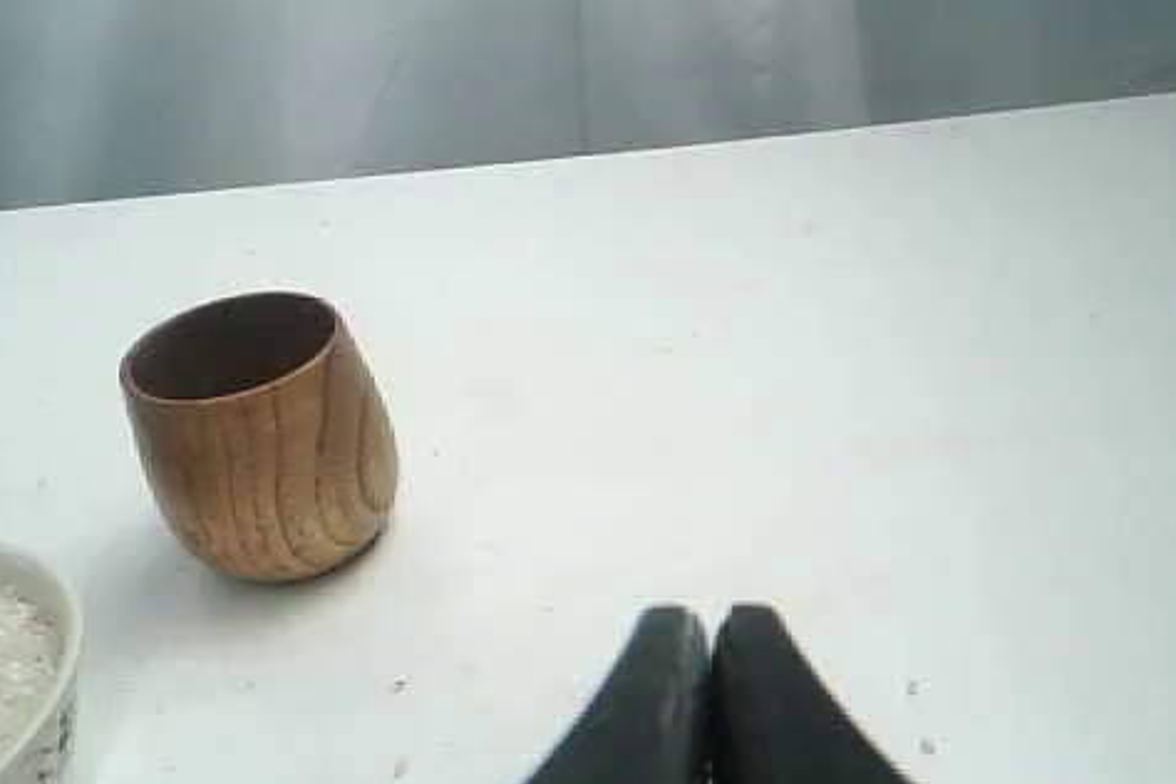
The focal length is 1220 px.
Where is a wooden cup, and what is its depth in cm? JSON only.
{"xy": [259, 420], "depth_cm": 36.0}
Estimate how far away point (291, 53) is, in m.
0.835
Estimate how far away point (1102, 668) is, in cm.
35.2
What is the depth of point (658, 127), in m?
0.854
